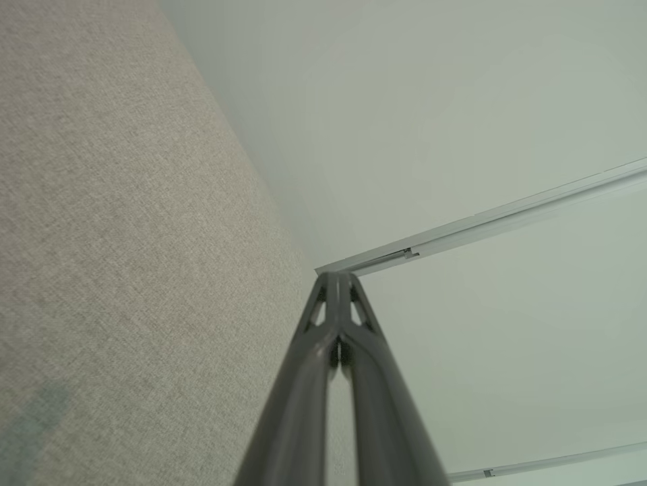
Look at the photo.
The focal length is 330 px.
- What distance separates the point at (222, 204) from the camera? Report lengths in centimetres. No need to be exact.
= 31
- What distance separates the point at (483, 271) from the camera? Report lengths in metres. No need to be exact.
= 0.80
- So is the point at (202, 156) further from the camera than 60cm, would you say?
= No
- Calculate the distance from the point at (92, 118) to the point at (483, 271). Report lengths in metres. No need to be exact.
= 0.81
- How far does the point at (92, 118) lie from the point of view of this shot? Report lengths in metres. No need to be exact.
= 0.21
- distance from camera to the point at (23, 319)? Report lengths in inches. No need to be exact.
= 5
